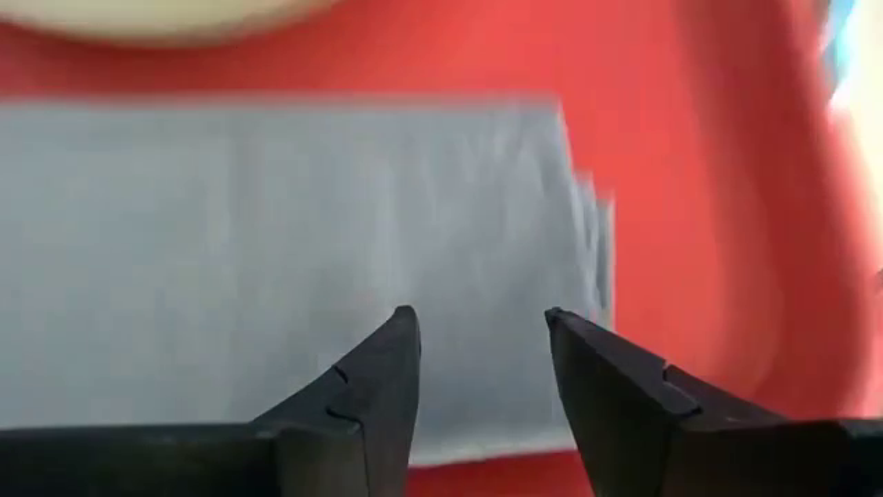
L/R of the napkin @ x=276, y=262 w.r.t. gripper: left
the napkin @ x=276, y=262 approach depth from fingertips: 46 millimetres
